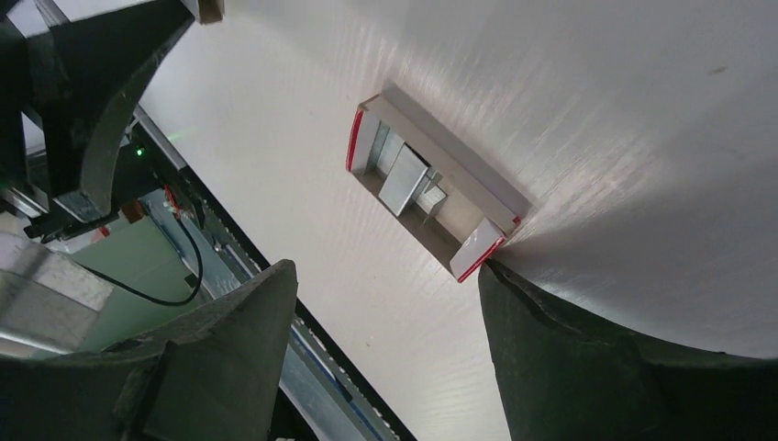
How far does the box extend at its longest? approx. 6.9 cm
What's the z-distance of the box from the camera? approx. 14.4 cm
